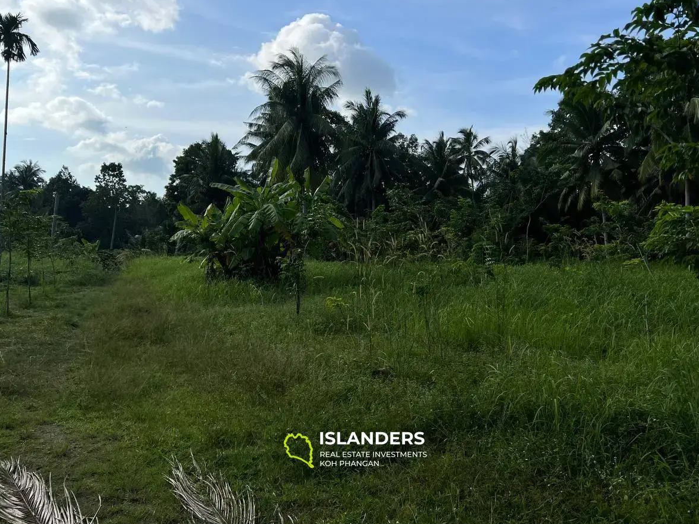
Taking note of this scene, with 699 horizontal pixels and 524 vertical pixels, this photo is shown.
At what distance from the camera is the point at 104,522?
102 inches

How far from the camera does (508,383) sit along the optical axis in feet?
12.0

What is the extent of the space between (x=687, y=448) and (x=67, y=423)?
4.14 meters

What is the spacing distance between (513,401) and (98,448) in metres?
2.79

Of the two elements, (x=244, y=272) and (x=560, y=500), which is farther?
(x=244, y=272)

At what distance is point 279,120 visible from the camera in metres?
26.9

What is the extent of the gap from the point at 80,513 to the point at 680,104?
3.72m

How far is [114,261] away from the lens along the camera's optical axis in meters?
19.3

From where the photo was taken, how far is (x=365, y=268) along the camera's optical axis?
298 inches

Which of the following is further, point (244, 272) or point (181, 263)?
point (181, 263)

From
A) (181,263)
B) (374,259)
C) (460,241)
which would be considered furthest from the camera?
(181,263)

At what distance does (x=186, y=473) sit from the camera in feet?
9.89

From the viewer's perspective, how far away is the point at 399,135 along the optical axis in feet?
98.9

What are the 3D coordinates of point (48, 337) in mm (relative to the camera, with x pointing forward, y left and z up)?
(6677, 3934, -978)

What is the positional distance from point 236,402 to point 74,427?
3.84ft

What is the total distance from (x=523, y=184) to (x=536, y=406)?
2177cm

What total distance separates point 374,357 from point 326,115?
24.0m

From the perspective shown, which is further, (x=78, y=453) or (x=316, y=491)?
(x=78, y=453)

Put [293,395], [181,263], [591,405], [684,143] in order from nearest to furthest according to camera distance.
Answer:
[684,143] < [591,405] < [293,395] < [181,263]

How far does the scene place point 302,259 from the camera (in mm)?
8027

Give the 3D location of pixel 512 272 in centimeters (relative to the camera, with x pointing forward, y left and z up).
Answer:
(820, -262, -16)

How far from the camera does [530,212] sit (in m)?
22.2

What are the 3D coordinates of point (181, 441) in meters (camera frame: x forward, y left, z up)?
(3.43, 1.12, -1.20)
